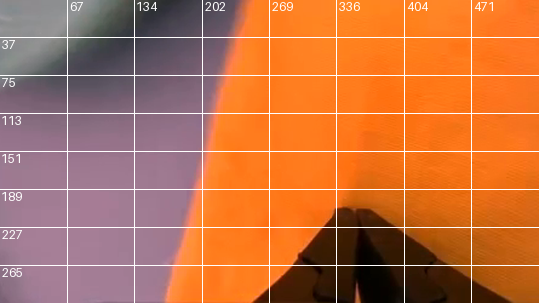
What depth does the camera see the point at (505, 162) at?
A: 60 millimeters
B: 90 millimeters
B

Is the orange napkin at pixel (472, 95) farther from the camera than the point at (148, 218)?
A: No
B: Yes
A

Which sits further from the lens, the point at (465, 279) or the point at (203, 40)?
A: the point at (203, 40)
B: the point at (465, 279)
A

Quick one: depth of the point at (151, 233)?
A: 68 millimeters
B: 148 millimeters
B

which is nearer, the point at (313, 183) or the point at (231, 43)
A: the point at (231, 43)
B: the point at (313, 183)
B

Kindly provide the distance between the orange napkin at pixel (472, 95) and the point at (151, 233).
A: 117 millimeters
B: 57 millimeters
A

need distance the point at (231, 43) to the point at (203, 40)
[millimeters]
11 millimeters

